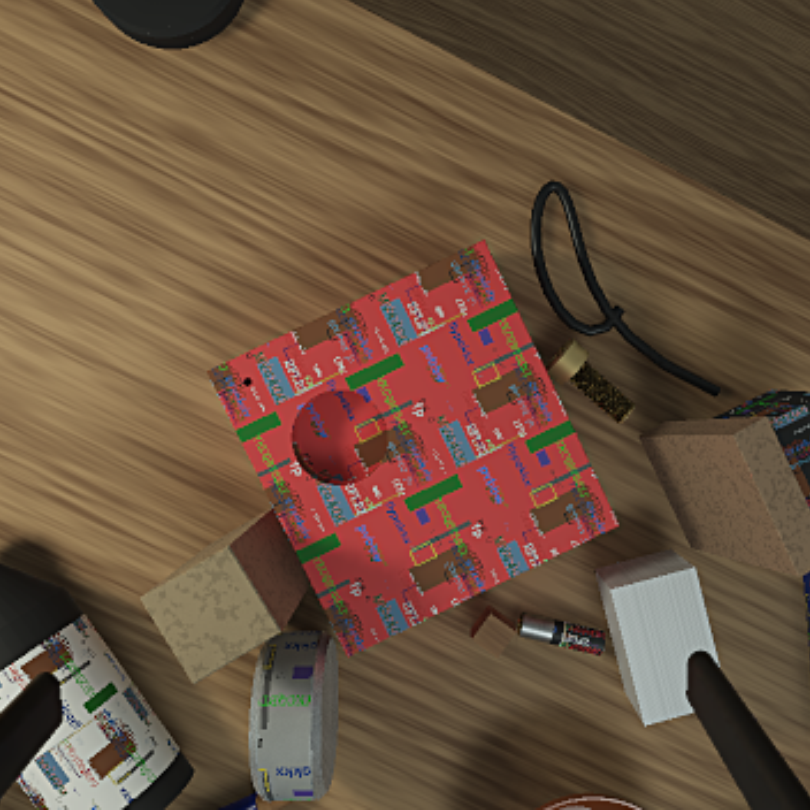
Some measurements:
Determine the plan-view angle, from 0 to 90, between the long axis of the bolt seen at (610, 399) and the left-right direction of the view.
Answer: 41 deg
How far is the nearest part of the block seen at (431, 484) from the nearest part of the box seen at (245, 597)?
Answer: 6mm
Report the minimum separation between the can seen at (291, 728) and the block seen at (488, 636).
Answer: 78mm
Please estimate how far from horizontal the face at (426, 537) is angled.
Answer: 0 deg
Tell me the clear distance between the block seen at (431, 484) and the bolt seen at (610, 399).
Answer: 4mm
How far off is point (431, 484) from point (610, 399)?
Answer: 117mm
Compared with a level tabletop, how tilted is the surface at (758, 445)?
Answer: 11 deg
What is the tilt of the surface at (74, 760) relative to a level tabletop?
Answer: 16 deg
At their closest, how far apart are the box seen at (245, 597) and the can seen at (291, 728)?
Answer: 12mm
